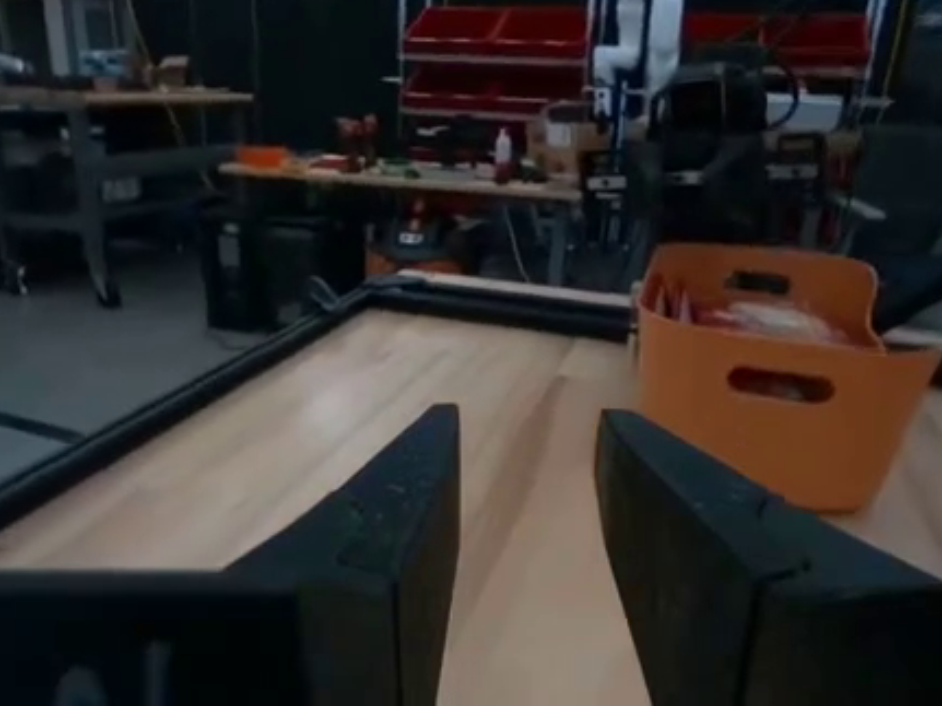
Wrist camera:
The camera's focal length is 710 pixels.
tool-frame up/down offset to the basket near 811,442	166mm down
lateral gap from the jaws to the basket near 811,442	198mm right
remaining stroke from the fingertips to the basket near 811,442	288mm
